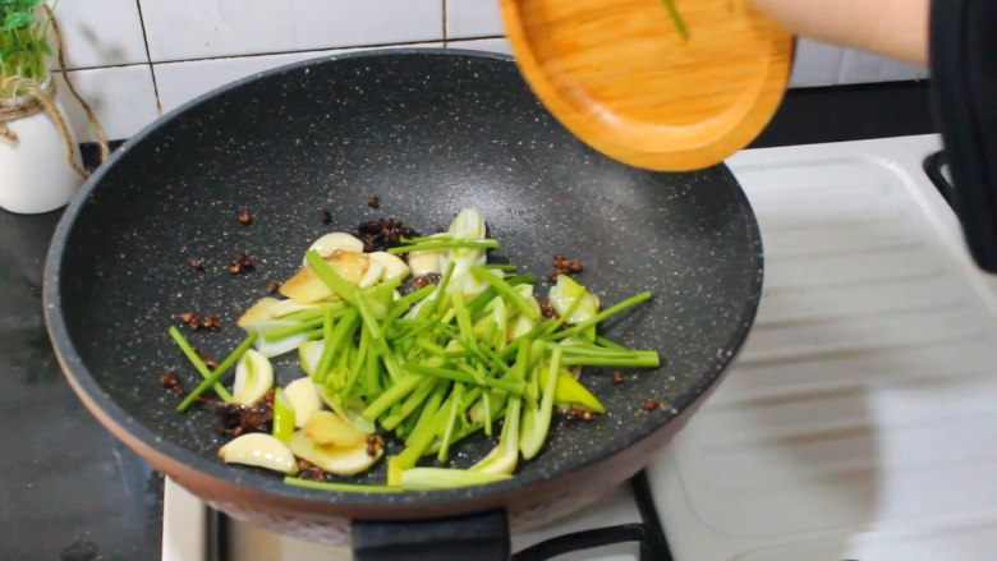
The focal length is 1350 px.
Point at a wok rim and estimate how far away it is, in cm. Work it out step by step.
Pixel: (344, 497)
Edge pixels: (53, 339), (707, 390)
Apparent size = √((707 − 53)² + (390 − 339)²) = 656 px
Physical size ≈ 24.5 cm
Depth = focal length × physical size ÷ apparent size = 1350 × 24.5 ÷ 656 = 50.4 cm
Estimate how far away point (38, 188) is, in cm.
72.0
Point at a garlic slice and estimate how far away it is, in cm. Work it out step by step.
Pixel: (334, 455)
Edge pixels: (288, 445), (373, 463)
Apparent size = √((373 − 288)² + (463 − 445)²) = 87 px
Physical size ≈ 3.8 cm
Depth = focal length × physical size ÷ apparent size = 1350 × 3.8 ÷ 87 = 59.0 cm
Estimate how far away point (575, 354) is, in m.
0.61
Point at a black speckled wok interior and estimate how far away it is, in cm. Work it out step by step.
Pixel: (418, 184)
Edge pixels: (55, 240), (756, 240)
Apparent size = 756 − 55 = 701 px
Physical size ≈ 34.0 cm
Depth = focal length × physical size ÷ apparent size = 1350 × 34.0 ÷ 701 = 65.5 cm
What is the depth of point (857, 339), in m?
0.66
